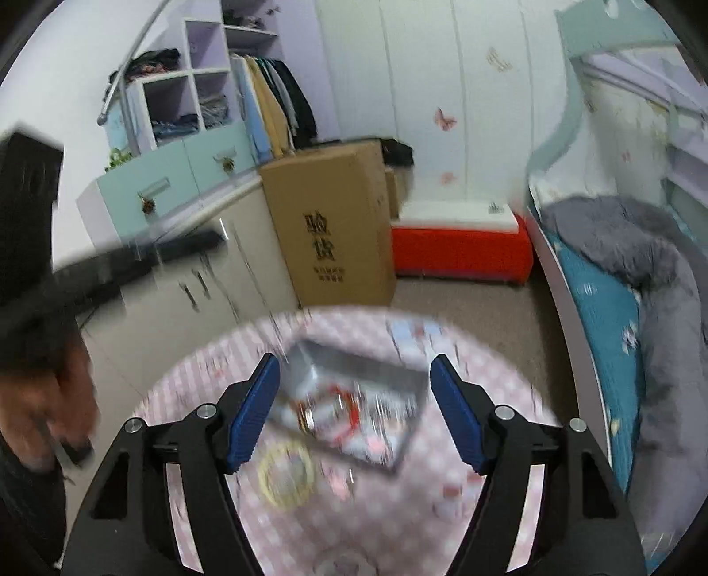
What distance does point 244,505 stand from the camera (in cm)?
18.9

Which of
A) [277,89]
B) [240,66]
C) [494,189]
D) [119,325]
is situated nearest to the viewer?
[119,325]

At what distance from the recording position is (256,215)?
3.489ft

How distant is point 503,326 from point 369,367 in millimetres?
1171

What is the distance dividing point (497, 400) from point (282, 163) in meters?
1.042

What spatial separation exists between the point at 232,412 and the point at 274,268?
1.194 metres

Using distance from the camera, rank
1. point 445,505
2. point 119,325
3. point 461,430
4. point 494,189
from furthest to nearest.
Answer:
point 494,189 > point 119,325 > point 445,505 > point 461,430

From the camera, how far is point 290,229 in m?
1.135

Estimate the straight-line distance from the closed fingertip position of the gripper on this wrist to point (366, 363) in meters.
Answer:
0.135

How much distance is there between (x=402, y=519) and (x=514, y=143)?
1645 mm

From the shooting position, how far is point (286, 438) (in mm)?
250

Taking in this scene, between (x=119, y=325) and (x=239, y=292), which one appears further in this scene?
(x=239, y=292)

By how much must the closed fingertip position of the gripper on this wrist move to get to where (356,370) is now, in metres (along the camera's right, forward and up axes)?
(0.002, 0.146, -0.048)

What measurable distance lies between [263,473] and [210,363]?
0.195 meters

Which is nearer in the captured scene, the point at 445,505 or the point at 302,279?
the point at 445,505

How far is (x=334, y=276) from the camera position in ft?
4.021

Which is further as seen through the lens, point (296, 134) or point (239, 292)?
point (296, 134)

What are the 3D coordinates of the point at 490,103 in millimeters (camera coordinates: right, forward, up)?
(732, 1076, 992)

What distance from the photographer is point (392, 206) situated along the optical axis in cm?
134.4

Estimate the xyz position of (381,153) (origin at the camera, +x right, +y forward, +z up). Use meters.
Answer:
(0.127, 1.114, 0.603)

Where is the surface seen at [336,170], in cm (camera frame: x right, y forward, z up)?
(-5.9, 90.4, 41.6)

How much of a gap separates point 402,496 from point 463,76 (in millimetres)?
1644

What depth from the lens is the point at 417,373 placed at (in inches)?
9.14

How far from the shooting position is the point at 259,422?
86 millimetres

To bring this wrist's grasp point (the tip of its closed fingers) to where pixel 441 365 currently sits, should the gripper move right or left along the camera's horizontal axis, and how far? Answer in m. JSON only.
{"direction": "right", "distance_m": 0.035}

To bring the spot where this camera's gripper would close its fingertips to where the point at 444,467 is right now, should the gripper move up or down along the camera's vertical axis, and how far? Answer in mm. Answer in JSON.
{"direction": "down", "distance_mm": 127}

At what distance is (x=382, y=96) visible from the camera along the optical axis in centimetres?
125.0
